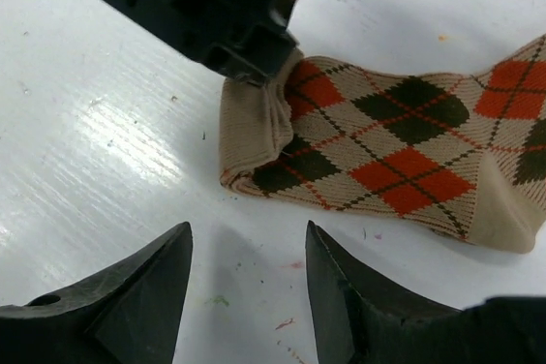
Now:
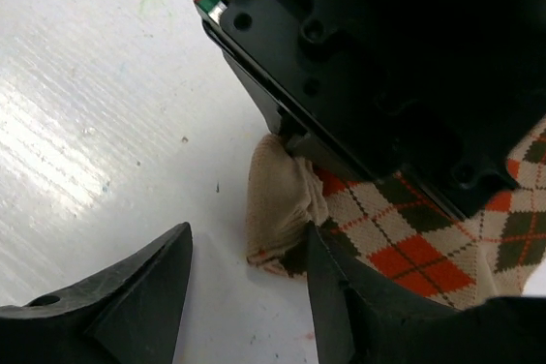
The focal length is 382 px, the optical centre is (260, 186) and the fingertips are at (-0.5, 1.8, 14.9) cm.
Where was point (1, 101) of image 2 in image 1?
[32, 85]
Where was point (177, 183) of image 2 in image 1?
[168, 136]
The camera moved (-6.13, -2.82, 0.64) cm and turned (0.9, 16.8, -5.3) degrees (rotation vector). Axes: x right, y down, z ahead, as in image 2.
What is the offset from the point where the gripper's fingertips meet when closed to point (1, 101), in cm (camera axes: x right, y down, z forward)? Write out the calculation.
Match in image 1: (32, 85)
Lens distortion: small
Corrected for the turn = (32, 85) rotated by (-0.9, -16.8, 5.3) degrees = (-142, 33)
Disparity in x = -142 - 1 = -143 px
Pixels from centre = -142 - 260 = -402 px
Depth = (focal length * move right - pixels from centre * move ahead) / disparity = (382 * (-6.13) - (-402) * 0.64) / (-143) = (-2341.66 - (-257.28)) / (-143) = -2084.38 / (-143) = 14.6 cm
Right of the camera: about -10.1 cm
Down from the camera: about -3.3 cm
From the fingertips = (right, down, depth) - fingertips = (-10.1, -3.3, 14.6) - (-0.5, 1.8, 14.9) = (-9.6, -5.1, -0.3) cm
Between the fingers? no
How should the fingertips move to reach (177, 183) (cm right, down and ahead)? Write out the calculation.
Match in image 1: (168, 136)
Lens distortion: small
Corrected for the turn = (168, 136) rotated by (-0.9, -16.8, 5.3) degrees = (43, 121)
Disparity in x = 43 - 177 = -134 px
Pixels from centre = 43 - 260 = -217 px
Depth = (focal length * move right - pixels from centre * move ahead) / disparity = (382 * (-6.13) - (-217) * 0.64) / (-134) = (-2341.66 - (-138.88)) / (-134) = -2202.78 / (-134) = 16.4 cm
Right of the camera = (x - centre x) * depth / focal length = (177 - 260) * 16.4 / 382 = -3.6 cm
Down from the camera = (y - centre y) * depth / focal length = (183 - 186) * 16.4 / 382 = -0.1 cm
From the fingertips = (right, down, depth) - fingertips = (-3.6, -0.1, 16.4) - (-0.5, 1.8, 14.9) = (-3.1, -1.9, 1.5) cm
Between the fingers? no
